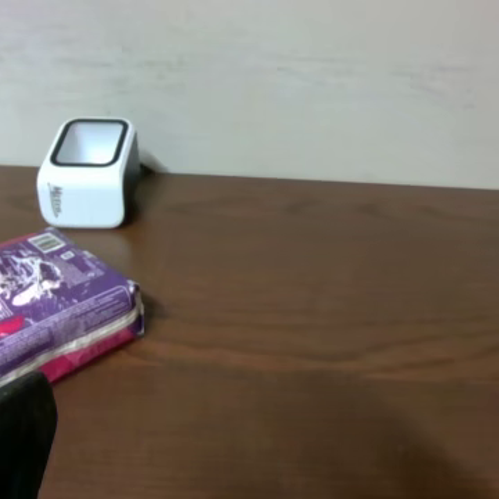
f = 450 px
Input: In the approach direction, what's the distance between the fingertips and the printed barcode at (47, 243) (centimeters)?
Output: 25 centimeters.
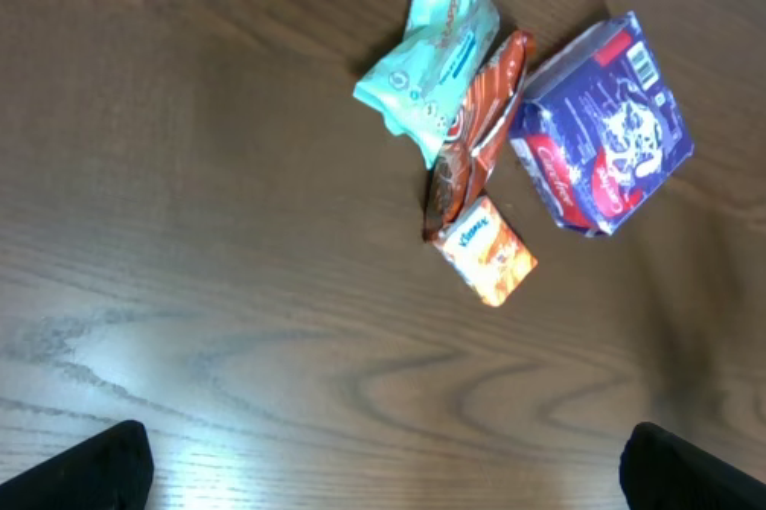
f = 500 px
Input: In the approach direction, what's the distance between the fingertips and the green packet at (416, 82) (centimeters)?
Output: 28 centimeters.
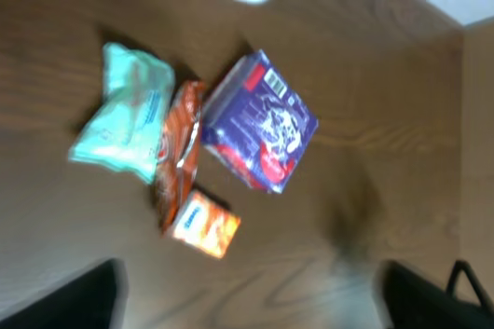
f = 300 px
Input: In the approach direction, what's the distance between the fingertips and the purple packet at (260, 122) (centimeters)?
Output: 26 centimeters.
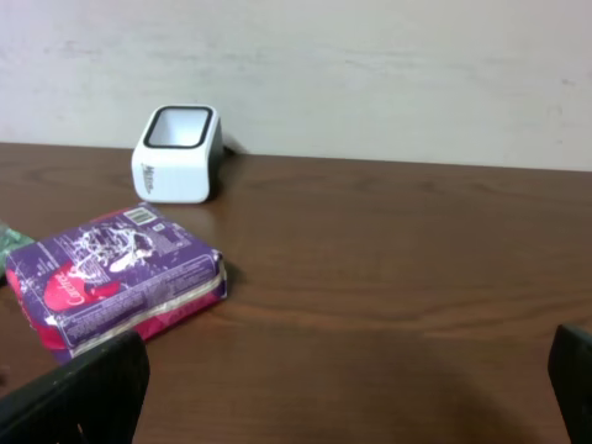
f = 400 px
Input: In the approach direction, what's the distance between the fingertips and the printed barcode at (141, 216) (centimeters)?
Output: 25 centimeters.
